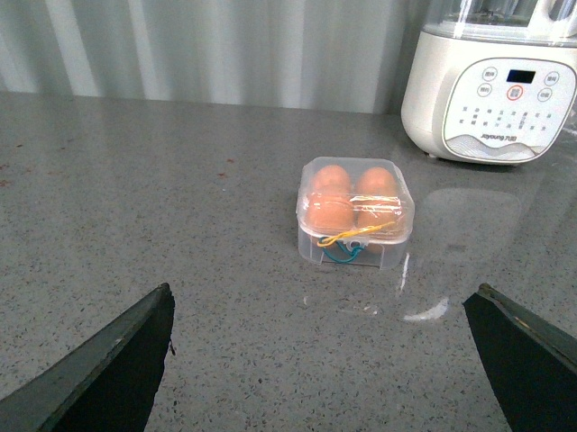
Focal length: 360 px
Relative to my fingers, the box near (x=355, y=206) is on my right.
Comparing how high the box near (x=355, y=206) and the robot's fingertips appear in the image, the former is higher.
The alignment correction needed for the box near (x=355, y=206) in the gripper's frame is 4.8 centimetres to the right and 7.1 centimetres down.
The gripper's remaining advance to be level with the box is 19.1 centimetres.
